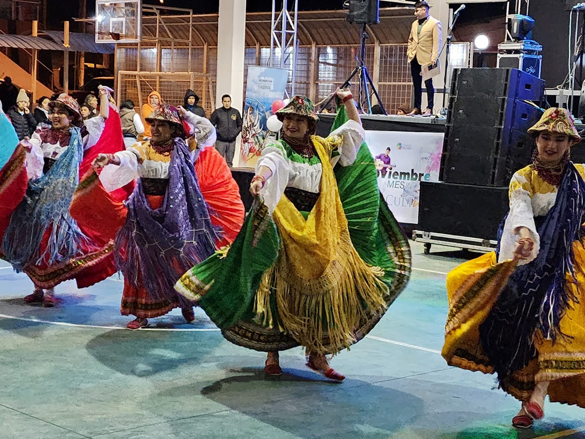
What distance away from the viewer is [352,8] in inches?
454

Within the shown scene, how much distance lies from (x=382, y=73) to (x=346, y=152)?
41.0ft

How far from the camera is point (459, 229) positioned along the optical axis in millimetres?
10167

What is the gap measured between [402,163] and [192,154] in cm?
517

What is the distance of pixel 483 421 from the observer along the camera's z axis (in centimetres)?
451

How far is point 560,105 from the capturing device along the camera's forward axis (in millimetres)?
10894

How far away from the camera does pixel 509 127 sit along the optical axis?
9673 mm

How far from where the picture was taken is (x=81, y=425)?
13.5 feet

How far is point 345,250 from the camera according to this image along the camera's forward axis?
4.98 m

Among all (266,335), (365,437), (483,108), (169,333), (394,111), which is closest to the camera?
(365,437)

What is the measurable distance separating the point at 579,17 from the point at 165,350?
7.74 meters

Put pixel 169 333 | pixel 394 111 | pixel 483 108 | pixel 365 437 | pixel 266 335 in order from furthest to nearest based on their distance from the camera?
pixel 394 111 > pixel 483 108 > pixel 169 333 > pixel 266 335 > pixel 365 437

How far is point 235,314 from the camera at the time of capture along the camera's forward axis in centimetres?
491

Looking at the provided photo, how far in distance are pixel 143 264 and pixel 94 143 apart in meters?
1.55

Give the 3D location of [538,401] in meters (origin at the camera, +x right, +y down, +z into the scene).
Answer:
(1.08, 0.80, 4.29)

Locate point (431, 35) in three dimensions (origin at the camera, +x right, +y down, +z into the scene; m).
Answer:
(1.63, -2.17, 11.40)

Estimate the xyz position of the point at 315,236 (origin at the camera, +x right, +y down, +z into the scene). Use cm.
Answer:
(11, 9, 486)

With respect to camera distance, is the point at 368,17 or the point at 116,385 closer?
the point at 116,385

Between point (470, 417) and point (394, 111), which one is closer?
point (470, 417)

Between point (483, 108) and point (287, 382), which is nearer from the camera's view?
point (287, 382)

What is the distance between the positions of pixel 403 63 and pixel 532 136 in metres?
12.8

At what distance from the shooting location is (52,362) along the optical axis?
208 inches

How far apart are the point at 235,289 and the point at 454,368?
150 centimetres
